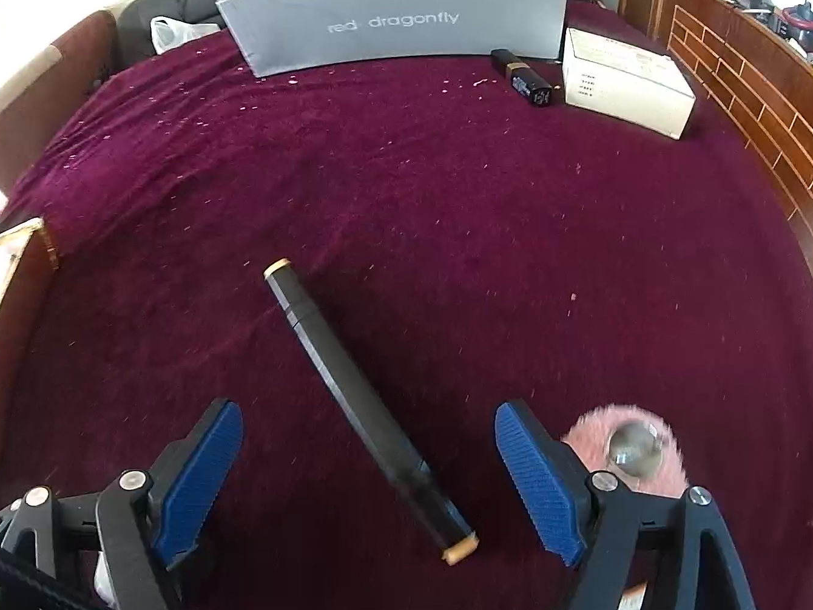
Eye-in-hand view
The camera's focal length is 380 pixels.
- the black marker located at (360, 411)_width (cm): 1.4
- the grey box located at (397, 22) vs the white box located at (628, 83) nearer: white box
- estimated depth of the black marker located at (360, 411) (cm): 12.9
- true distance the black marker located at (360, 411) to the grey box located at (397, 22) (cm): 29.0
